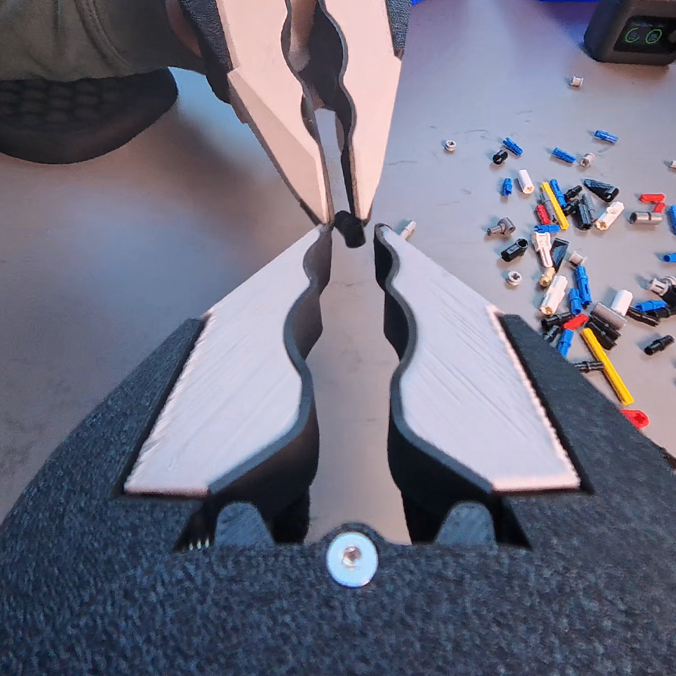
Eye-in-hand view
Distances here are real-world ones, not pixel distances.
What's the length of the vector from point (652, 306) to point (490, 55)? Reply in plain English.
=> That's roughly 27.4 cm.
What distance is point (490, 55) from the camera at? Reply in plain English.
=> Estimated at 35.9 cm.
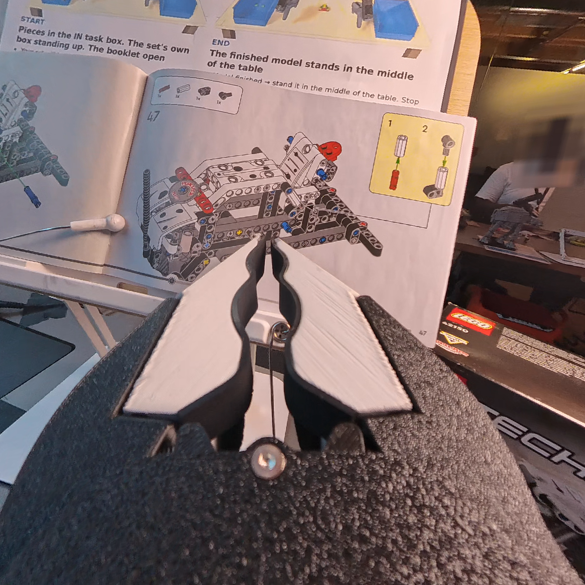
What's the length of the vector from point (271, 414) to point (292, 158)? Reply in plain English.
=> That's roughly 23.4 cm.
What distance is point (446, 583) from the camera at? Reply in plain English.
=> Estimated at 4.4 cm.
